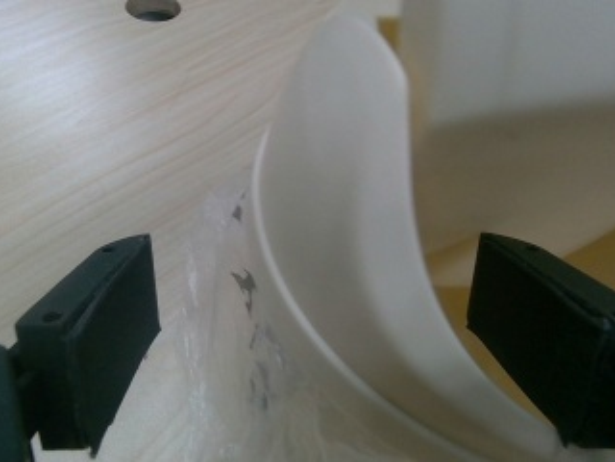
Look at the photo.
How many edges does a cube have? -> Twelve edges
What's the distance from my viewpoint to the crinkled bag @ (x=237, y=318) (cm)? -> Roughly 21.8 centimeters from the viewpoint.
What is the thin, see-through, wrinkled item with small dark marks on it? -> It appears to be a clear plastic bag or wrapper.
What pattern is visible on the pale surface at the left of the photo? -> A light wood grain
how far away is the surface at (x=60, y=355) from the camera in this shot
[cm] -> Looks like 6.0 centimeters.
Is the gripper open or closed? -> The gripper is open.
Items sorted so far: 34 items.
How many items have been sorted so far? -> A total of 34 items have been sorted so far.
